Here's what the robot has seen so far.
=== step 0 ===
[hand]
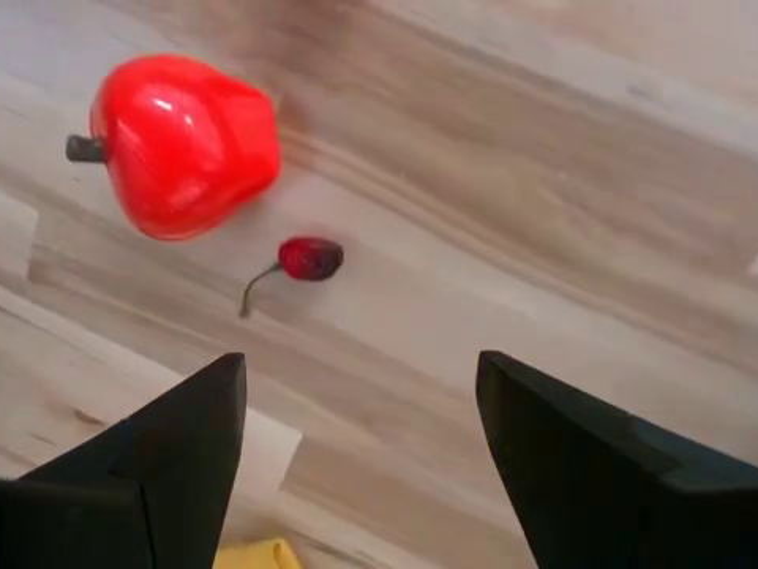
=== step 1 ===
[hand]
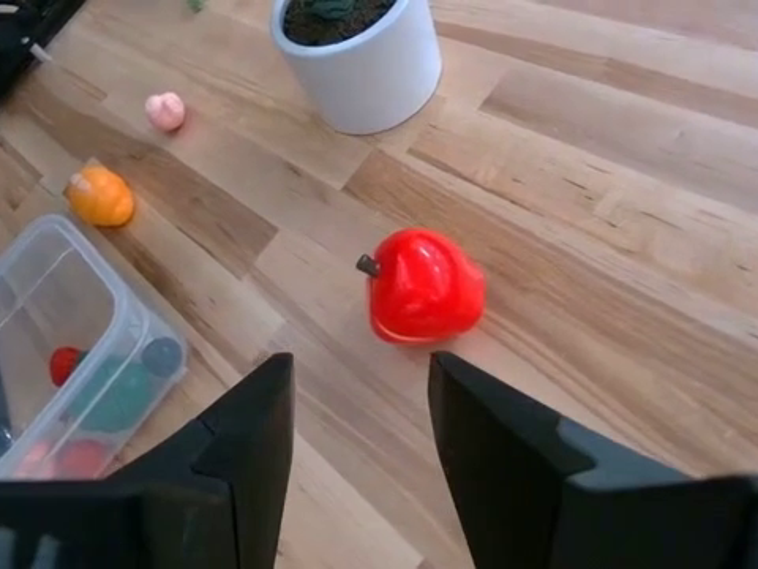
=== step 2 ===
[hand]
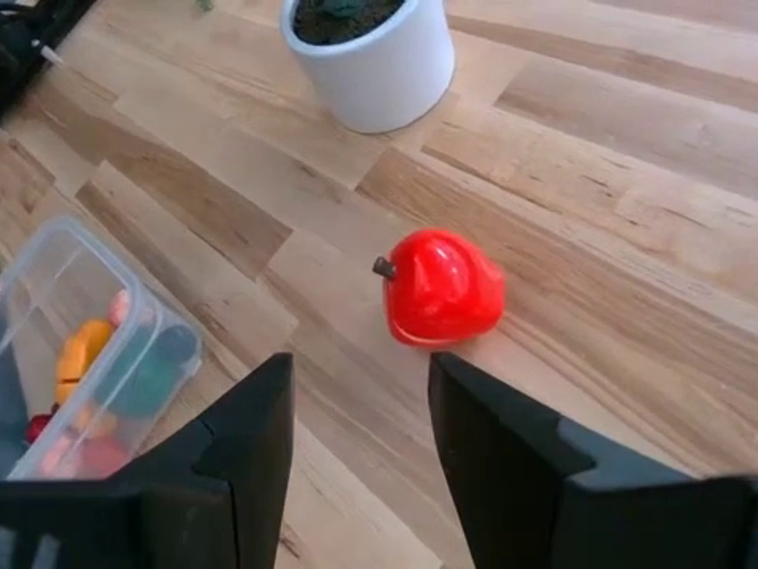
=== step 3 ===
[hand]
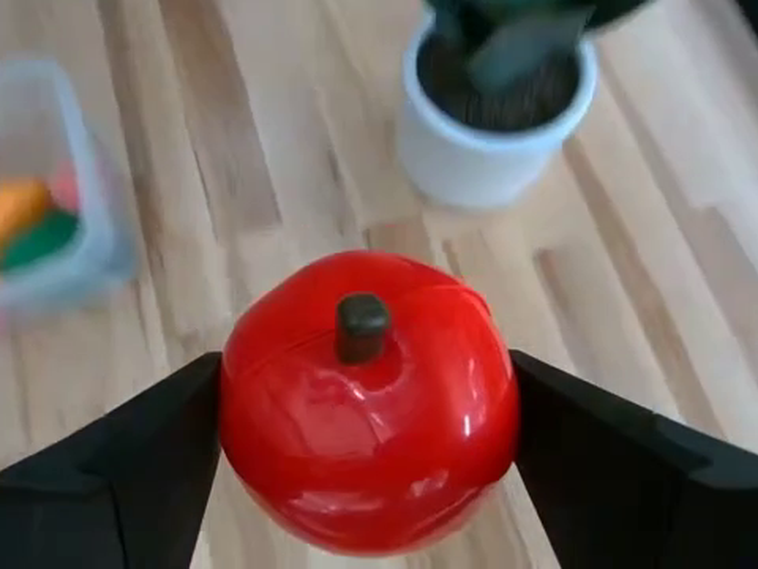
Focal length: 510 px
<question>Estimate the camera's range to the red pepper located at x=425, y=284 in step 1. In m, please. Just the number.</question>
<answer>0.239</answer>
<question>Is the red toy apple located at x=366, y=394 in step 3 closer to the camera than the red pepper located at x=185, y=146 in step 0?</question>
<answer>Yes.</answer>
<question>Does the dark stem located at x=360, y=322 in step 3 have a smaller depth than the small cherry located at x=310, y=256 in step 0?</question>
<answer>Yes.</answer>
